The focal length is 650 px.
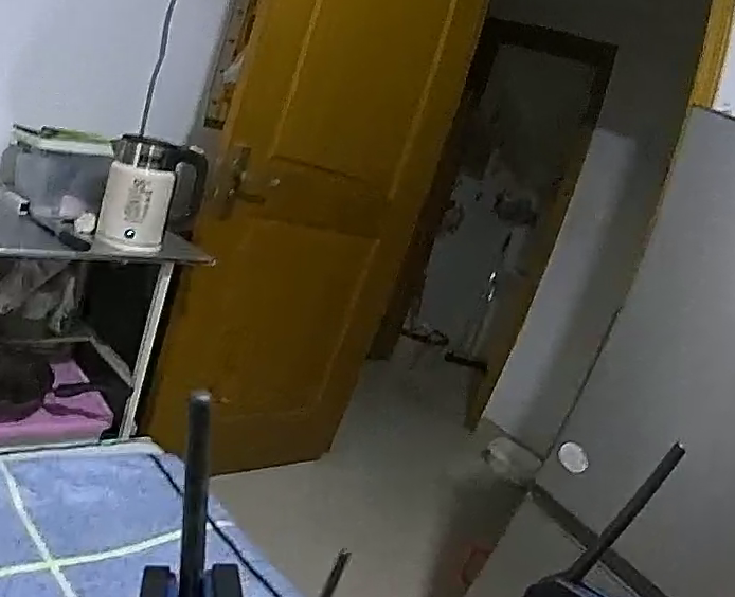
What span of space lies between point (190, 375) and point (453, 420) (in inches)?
74.52

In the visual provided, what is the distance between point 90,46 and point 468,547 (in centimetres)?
195.1

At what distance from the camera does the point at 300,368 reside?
2011mm

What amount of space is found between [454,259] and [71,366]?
2829mm

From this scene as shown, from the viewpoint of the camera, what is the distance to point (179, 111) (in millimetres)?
1767

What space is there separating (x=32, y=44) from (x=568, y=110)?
2737 mm

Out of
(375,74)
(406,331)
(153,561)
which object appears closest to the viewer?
(153,561)

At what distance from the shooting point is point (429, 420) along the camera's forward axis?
123.66 inches

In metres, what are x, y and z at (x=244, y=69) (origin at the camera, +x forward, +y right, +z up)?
(1.456, -0.259, 0.545)

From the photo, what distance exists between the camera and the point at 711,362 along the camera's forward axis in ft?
3.30

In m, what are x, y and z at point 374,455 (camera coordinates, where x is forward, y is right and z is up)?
(2.525, 0.036, -0.611)

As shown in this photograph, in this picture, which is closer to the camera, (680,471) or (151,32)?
(680,471)

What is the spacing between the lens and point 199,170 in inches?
53.85

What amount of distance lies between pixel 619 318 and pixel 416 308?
2749 mm

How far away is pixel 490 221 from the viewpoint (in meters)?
4.11

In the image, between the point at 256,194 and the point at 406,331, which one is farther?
the point at 406,331

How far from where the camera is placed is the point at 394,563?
1864 mm

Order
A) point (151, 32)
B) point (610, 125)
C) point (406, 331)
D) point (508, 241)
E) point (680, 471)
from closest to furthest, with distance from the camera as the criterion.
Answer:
1. point (680, 471)
2. point (151, 32)
3. point (610, 125)
4. point (406, 331)
5. point (508, 241)

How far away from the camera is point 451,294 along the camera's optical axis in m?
4.07

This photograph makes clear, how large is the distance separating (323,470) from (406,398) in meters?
1.10

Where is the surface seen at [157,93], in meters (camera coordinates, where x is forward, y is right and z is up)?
(1.690, -0.547, 0.586)

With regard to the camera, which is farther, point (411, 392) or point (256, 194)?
point (411, 392)

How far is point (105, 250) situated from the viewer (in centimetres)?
124.9
